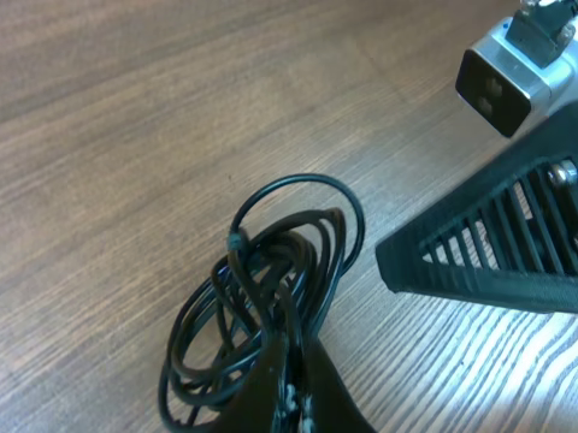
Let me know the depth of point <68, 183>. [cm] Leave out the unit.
26.4
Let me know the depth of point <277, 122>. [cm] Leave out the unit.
33.0
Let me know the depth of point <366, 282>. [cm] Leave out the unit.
30.0
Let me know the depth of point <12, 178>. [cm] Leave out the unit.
25.6
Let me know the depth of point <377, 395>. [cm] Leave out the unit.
27.1
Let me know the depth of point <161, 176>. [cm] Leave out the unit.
28.5
